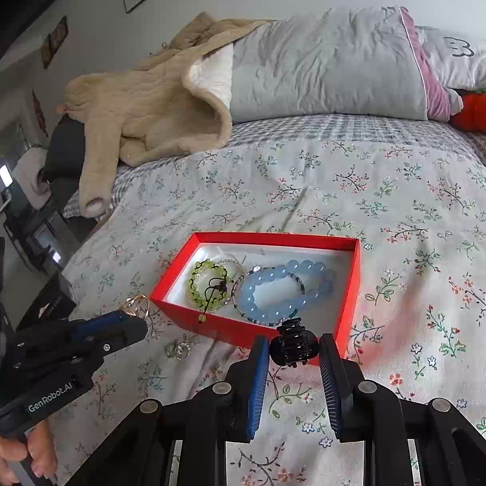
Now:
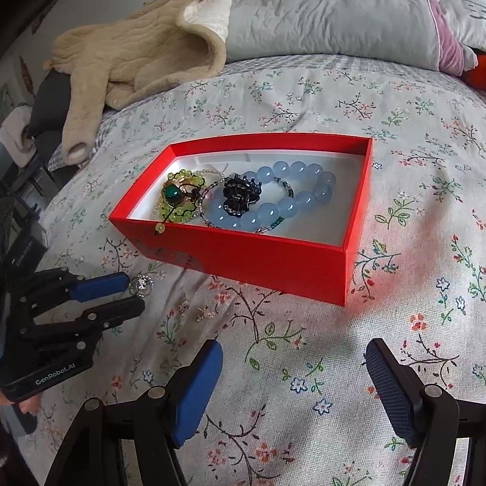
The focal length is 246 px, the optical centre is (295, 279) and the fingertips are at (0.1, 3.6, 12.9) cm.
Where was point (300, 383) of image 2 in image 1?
[309, 426]
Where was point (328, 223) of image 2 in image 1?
[329, 309]
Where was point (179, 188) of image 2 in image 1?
[209, 281]
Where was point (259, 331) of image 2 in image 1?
[278, 391]
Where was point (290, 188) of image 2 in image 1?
[302, 283]
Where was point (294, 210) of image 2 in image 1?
[306, 304]
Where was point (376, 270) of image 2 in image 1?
[365, 341]
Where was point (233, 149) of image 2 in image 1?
[250, 243]
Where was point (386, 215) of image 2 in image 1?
[374, 293]
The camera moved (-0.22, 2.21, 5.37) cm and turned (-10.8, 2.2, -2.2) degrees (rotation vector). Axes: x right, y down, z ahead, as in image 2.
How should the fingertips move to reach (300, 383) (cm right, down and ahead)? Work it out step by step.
Match in image 1: (309, 426)
Lens distortion: too large to triangulate
Depth ≈ 12.4 cm
Right of the camera ≈ 0.3 cm
Down from the camera ≈ 5.6 cm
From the fingertips = (right, down, depth) - fingertips = (0.3, 5.6, 12.4) - (0.1, 3.6, 12.9) = (0.2, 2.0, -0.5) cm
Would the fingertips close on that exact spot? maybe
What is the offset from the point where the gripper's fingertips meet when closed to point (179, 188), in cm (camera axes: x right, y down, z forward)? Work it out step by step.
Match in image 1: (209, 281)
Lens distortion: too large to triangulate
Depth ≈ 15.3 cm
Right of the camera ≈ -8.3 cm
Down from the camera ≈ -6.5 cm
From the fingertips = (right, down, depth) - fingertips = (-8.3, -6.5, 15.3) - (0.1, 3.6, 12.9) = (-8.4, -10.1, 2.4) cm
Would the fingertips close on that exact spot? no
